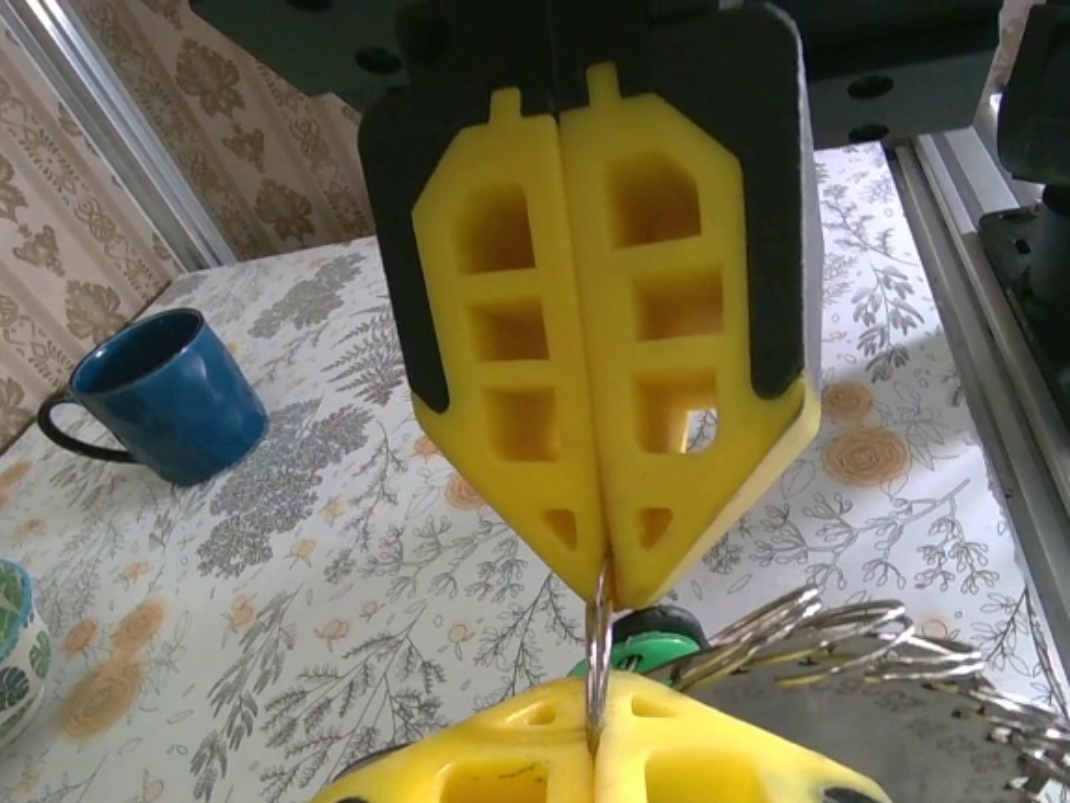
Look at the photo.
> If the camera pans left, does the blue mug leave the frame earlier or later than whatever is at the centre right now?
later
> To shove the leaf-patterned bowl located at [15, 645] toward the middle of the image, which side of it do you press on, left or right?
left
